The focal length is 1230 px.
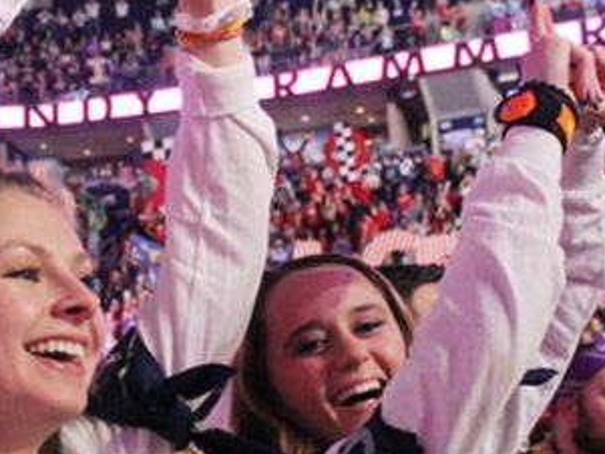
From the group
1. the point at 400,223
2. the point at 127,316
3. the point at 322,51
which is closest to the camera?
the point at 127,316

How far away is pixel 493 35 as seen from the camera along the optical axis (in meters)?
10.3

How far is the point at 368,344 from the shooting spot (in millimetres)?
1105

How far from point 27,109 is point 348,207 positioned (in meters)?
2.44

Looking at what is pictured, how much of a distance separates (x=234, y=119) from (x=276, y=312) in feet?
0.65

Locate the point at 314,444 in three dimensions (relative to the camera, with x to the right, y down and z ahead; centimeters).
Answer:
(1, 20, 111)

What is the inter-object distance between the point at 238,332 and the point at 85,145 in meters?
8.01

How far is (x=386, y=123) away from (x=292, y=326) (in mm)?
10258

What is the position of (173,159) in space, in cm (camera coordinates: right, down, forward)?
(-11, -6, 107)

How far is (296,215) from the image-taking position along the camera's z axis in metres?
8.92

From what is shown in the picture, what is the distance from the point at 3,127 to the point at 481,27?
4532mm

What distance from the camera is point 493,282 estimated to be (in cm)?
90

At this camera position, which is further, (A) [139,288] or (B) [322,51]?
(B) [322,51]

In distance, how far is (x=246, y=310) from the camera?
1041mm

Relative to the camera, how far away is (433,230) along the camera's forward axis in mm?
8389

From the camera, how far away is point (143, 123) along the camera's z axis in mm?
9455

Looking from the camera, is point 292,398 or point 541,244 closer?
point 541,244

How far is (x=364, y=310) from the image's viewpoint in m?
1.12

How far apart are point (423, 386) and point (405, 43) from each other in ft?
33.2

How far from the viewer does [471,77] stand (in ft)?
35.2

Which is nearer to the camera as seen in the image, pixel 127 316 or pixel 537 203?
pixel 537 203

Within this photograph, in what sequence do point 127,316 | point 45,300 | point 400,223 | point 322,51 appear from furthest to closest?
1. point 322,51
2. point 400,223
3. point 127,316
4. point 45,300

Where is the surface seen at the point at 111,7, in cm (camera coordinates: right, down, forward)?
(-169, -195, 1072)
